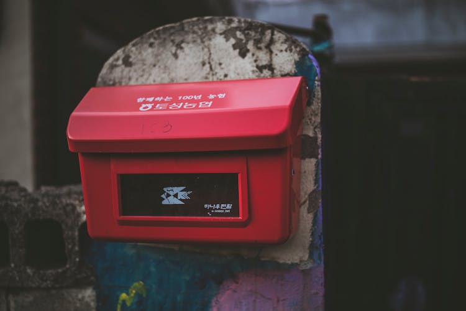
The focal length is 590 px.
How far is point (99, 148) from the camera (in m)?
0.947
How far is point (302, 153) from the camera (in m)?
1.053
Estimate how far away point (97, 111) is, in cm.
97.9
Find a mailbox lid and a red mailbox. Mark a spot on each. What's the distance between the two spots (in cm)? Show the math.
Mailbox lid: pixel (190, 116), depth: about 92.4 cm
Red mailbox: pixel (192, 161), depth: about 93.1 cm
Offset in the image plane: about 7.2 cm
Depth offset = 93.1 - 92.4 = 0.7 cm
Distance = sqrt(offset in the image plane^2 + depth offset^2) = sqrt(7.2^2 + 0.7^2) = 7.2 cm
